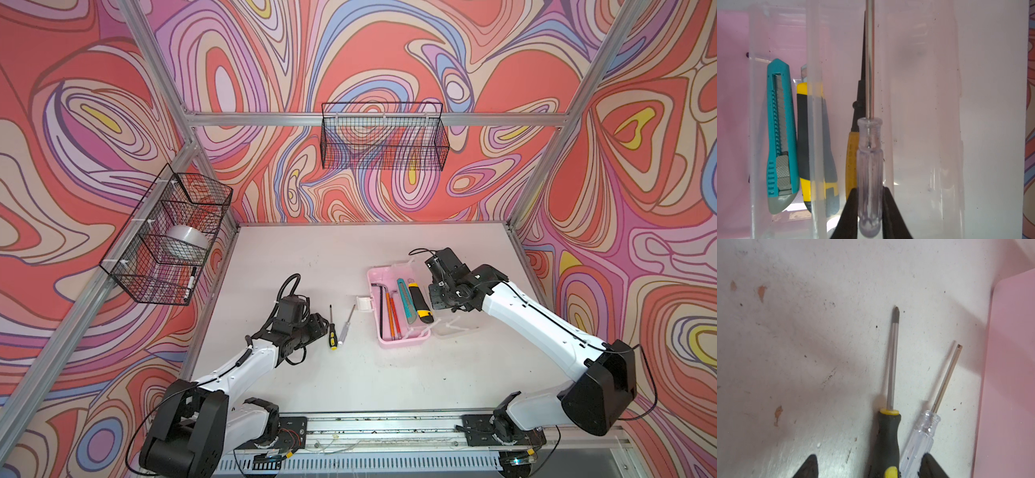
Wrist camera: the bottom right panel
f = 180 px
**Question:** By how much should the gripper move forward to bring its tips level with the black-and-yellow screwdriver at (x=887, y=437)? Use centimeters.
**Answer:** 3.3 cm.

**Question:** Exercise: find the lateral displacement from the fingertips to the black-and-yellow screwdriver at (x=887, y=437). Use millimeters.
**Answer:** Probably 15 mm to the right.

